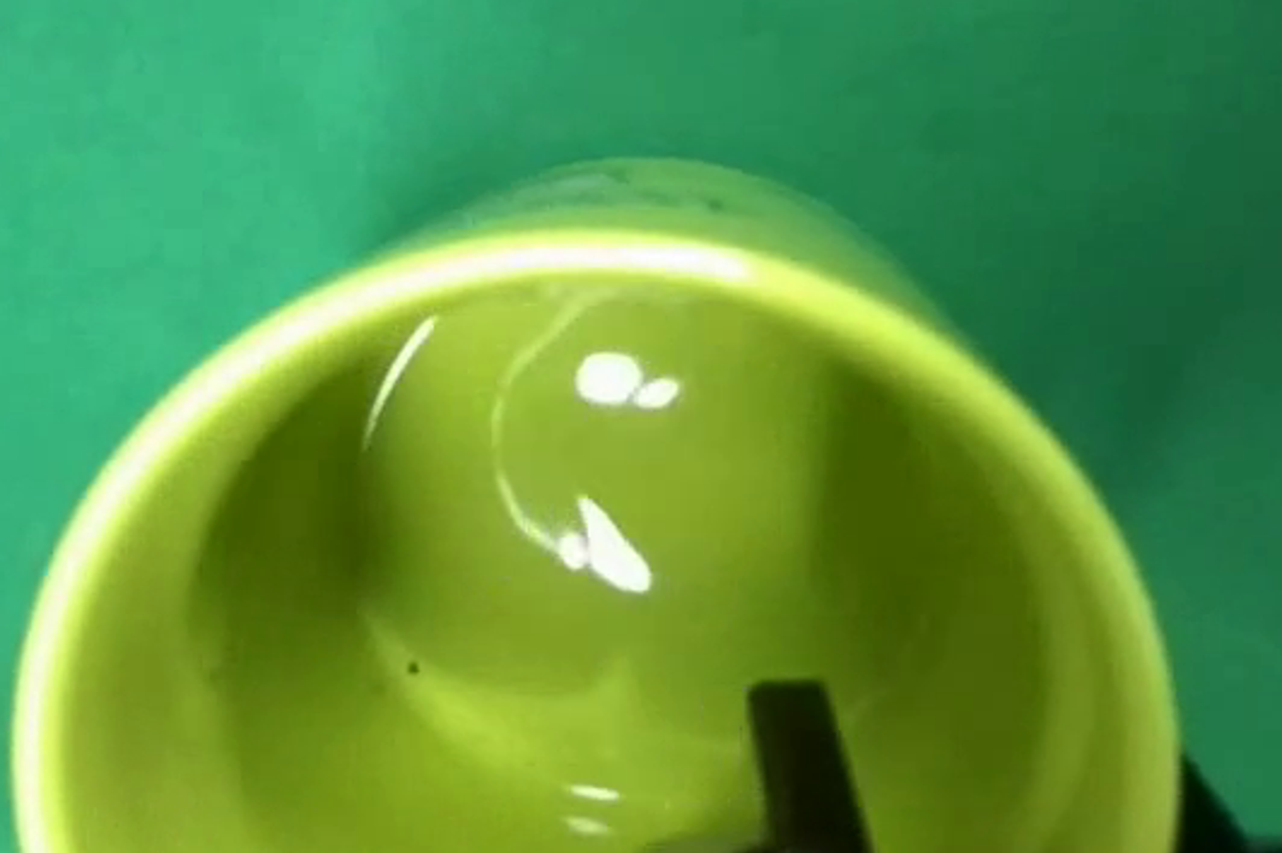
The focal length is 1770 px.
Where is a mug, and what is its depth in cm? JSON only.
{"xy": [610, 466], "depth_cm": 20.5}
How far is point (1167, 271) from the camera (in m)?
0.205
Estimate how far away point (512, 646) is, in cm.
21.0
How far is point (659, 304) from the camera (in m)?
0.197
